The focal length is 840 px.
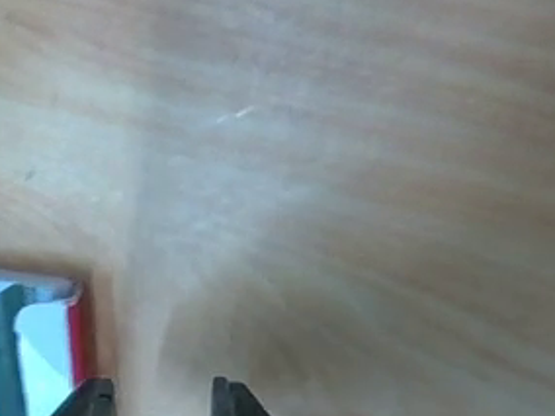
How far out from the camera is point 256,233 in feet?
0.469

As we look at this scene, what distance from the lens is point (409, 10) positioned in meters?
0.125

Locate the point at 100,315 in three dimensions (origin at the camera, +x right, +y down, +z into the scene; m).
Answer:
(-0.034, 0.021, 0.159)

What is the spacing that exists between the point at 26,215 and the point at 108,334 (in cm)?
2.8

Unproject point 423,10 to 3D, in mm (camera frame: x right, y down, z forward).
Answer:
(20, -27, 125)

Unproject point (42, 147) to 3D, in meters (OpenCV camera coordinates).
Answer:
(-0.043, -0.011, 0.151)

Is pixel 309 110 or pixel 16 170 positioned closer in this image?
pixel 309 110

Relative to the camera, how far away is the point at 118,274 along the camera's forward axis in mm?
154

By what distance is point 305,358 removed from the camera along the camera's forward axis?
0.483ft

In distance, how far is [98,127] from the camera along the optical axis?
147 mm

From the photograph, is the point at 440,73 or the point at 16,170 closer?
the point at 440,73

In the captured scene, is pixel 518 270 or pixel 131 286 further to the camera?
pixel 131 286

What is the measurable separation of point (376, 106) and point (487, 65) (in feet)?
0.054

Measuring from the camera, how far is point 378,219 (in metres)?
0.136

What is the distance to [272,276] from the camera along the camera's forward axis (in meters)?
0.145

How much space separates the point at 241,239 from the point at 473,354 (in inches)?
1.66

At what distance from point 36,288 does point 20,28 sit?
47mm

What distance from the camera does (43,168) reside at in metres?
0.153

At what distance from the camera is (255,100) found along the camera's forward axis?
136 millimetres

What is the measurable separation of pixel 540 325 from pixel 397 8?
2.04 inches
